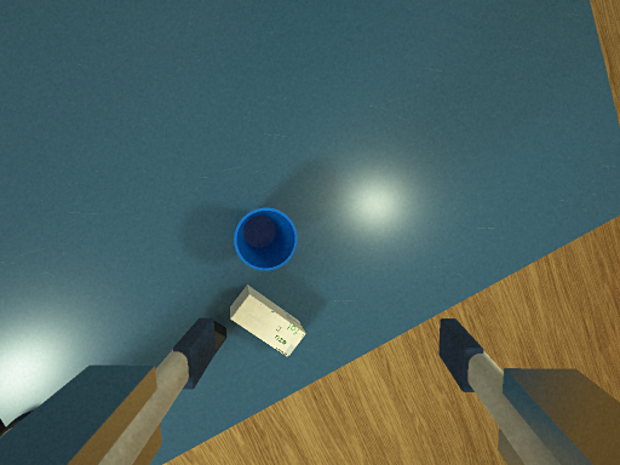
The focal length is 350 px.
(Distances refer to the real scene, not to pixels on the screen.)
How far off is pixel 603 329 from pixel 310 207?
1.683m

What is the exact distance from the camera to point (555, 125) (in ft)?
1.883

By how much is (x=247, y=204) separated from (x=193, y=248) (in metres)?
0.093

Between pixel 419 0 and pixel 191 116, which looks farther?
pixel 419 0

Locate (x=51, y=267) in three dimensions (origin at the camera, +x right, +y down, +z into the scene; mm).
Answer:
(-316, 42, 432)

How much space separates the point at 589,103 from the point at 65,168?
78.3 centimetres

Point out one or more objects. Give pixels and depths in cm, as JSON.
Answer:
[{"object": "box", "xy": [267, 321], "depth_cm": 44.7}, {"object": "cup", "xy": [265, 239], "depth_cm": 48.3}]

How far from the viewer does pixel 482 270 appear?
0.571 m

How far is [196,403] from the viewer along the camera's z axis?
0.489m

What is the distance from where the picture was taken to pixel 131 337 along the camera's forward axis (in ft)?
1.512

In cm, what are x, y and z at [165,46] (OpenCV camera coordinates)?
(-17.8, -22.9, 43.6)

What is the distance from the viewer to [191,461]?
1174 millimetres

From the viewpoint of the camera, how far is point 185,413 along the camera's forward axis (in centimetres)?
48.7

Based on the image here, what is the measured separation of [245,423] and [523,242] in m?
1.052

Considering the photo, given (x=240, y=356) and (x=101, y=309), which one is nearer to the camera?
(x=101, y=309)

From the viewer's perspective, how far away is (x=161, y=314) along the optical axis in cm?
46.7

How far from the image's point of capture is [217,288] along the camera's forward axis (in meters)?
0.479

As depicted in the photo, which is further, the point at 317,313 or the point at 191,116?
the point at 317,313
